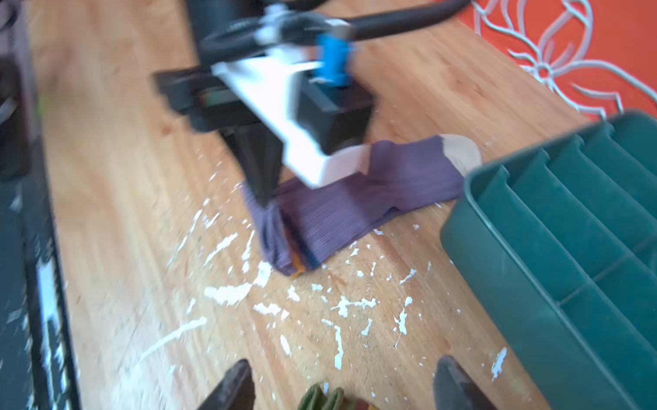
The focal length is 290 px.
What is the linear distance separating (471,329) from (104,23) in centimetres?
62.8

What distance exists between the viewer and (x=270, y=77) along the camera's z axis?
14.6 centimetres

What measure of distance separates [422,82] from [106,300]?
477 millimetres

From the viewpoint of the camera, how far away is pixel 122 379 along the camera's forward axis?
226mm

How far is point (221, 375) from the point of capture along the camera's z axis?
232 millimetres

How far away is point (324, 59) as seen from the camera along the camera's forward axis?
130 mm

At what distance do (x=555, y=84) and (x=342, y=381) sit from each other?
597mm

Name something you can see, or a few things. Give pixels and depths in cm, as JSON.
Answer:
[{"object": "dark green divided tray", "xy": [525, 278], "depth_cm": 21.1}]

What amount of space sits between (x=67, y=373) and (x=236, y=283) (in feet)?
0.42

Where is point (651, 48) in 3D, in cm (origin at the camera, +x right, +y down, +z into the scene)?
(46.5, -21.2, 39.5)

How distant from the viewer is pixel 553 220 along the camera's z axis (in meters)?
0.29

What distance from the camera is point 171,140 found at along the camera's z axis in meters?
0.35

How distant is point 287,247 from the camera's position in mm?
260

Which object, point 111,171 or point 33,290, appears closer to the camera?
point 33,290

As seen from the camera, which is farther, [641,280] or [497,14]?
[497,14]

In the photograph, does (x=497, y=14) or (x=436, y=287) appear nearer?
(x=436, y=287)

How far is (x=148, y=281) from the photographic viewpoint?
26.6 centimetres

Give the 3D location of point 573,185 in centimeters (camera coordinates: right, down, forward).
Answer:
(27.7, -2.1, 31.4)
